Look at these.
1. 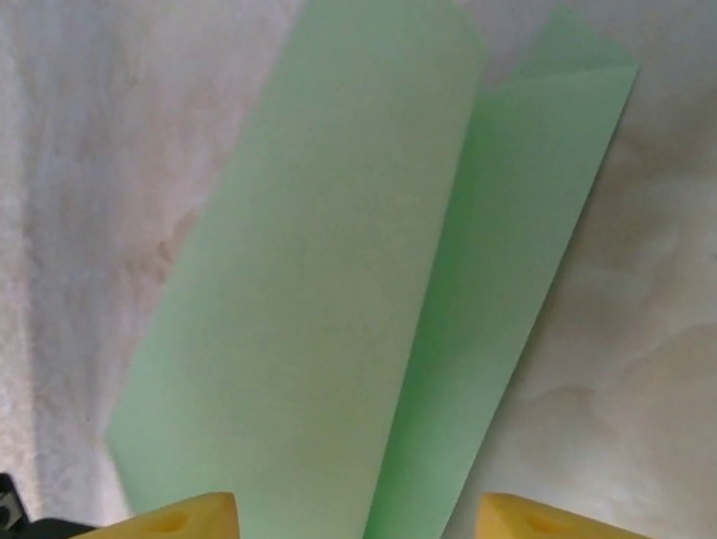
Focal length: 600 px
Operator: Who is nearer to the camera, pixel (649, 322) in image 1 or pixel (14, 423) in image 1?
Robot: pixel (649, 322) in image 1
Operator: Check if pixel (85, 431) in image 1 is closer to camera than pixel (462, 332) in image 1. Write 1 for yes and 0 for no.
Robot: 0
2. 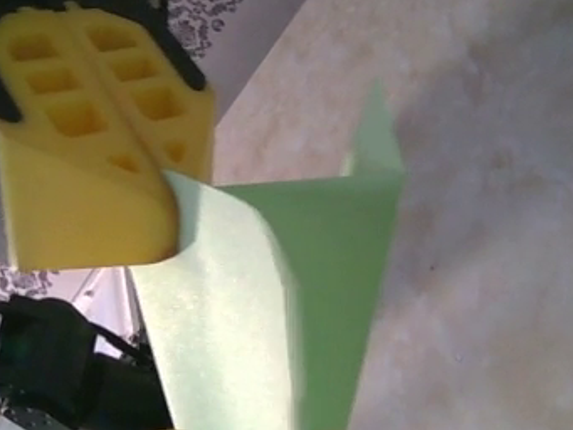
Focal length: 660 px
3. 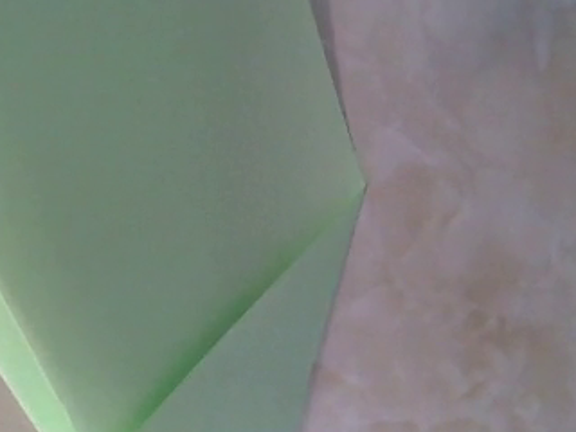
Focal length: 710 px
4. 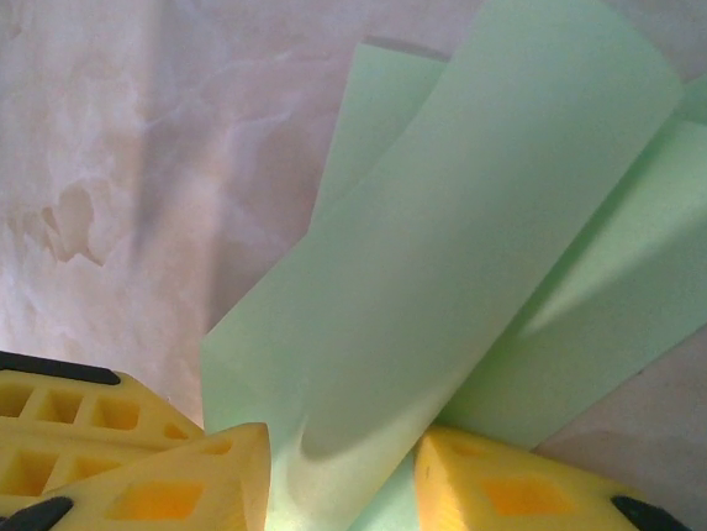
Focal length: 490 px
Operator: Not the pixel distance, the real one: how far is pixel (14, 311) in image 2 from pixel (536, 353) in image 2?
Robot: 344mm
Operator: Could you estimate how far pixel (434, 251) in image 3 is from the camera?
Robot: 208mm
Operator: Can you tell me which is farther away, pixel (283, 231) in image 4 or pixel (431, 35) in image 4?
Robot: pixel (283, 231) in image 4
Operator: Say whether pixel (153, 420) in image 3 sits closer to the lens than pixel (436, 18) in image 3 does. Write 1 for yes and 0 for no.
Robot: 1
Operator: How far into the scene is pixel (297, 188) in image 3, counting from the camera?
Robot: 171mm
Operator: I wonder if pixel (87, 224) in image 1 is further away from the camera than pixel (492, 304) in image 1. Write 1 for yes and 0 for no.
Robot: 1
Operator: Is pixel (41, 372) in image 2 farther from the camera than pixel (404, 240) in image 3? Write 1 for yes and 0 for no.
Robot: 1
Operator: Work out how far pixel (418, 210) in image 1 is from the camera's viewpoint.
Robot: 129mm
